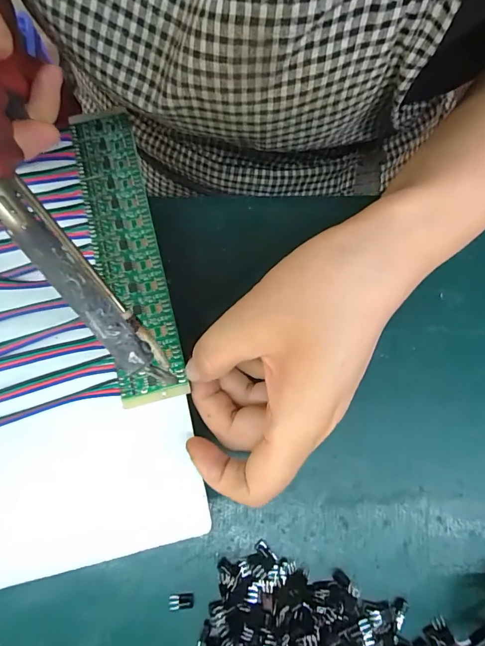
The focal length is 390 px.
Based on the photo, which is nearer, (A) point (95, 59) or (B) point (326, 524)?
(A) point (95, 59)

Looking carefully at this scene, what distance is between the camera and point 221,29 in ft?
0.493

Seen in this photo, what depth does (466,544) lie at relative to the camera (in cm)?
20.4

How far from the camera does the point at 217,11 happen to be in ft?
0.483

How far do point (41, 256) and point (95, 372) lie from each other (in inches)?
2.78

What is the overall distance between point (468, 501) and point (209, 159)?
0.268 meters

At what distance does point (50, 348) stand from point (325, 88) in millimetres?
177

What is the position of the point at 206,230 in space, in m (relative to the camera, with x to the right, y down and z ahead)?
(-0.022, -0.058, 0.247)

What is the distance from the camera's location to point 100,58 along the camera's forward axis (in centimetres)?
18.2

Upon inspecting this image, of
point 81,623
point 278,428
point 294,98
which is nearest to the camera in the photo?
point 278,428

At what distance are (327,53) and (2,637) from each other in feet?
1.014

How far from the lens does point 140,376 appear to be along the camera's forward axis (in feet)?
0.621

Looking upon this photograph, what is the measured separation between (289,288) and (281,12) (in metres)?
0.098

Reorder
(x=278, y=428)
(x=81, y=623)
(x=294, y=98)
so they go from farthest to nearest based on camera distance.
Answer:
(x=81, y=623) → (x=294, y=98) → (x=278, y=428)

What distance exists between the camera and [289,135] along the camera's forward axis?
0.203 metres

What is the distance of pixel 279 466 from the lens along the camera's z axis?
0.491 feet

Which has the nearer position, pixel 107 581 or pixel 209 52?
pixel 209 52

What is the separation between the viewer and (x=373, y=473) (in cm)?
21.3

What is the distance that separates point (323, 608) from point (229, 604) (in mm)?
46

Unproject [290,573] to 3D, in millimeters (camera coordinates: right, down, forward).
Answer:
(24, 127, 199)

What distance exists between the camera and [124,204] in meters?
0.210

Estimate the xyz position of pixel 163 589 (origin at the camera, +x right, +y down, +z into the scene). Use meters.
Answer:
(-0.041, 0.136, 0.201)

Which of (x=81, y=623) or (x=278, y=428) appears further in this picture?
(x=81, y=623)
